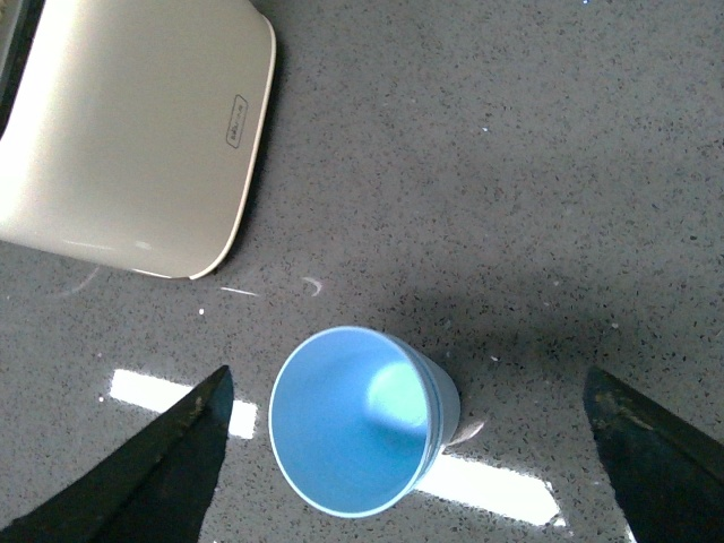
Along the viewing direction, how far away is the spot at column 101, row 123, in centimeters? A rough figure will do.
Approximately 23 cm.
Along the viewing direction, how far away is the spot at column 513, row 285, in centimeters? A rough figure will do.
Approximately 27 cm.
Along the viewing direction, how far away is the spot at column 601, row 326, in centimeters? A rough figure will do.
Approximately 24 cm.
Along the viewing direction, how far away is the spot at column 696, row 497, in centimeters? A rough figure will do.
Approximately 7 cm.
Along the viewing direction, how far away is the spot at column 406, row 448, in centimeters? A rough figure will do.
Approximately 25 cm.
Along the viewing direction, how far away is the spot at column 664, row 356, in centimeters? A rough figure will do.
Approximately 23 cm.
